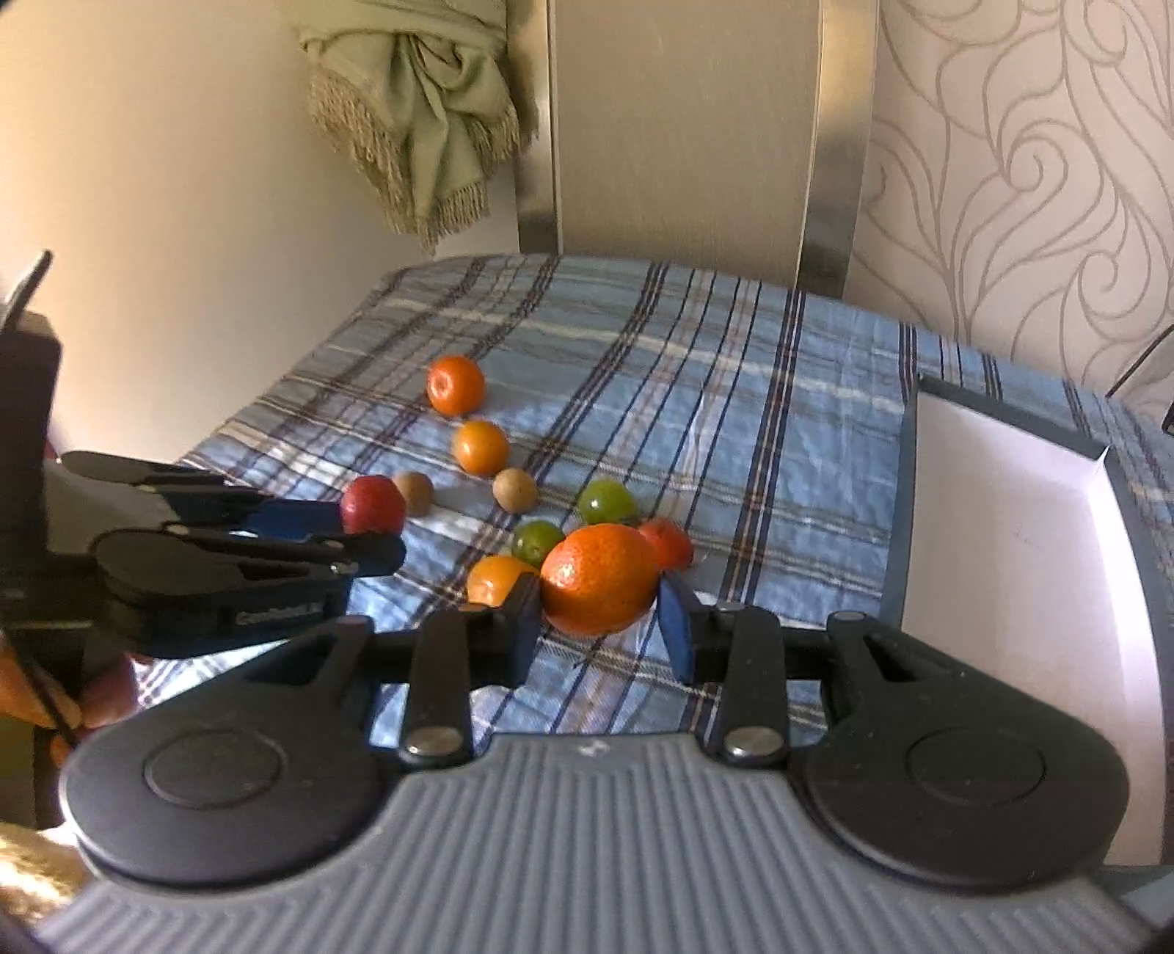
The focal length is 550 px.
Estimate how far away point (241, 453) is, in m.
0.323
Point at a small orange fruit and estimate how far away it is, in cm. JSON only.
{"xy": [601, 577], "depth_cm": 13.5}
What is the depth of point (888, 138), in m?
0.436
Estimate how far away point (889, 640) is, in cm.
7.5
